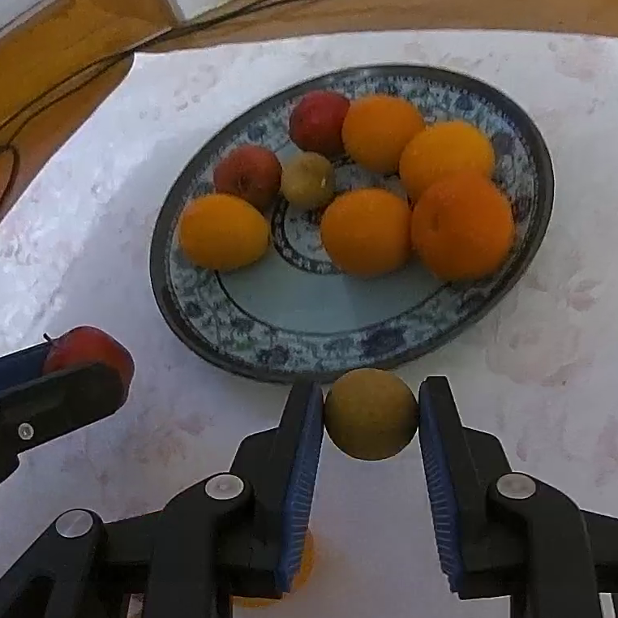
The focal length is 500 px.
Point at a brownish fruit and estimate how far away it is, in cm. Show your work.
Pixel: (371, 413)
Edge pixels: (371, 368), (371, 461)
Span in pixels = 461 - 368 = 93 px
Real span: about 2.3 cm
Distance = focal length * real span / span in pixels = 500 * 2.3 / 93 = 12.4 cm
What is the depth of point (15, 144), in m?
0.411
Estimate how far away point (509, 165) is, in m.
0.201
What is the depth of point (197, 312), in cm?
19.2
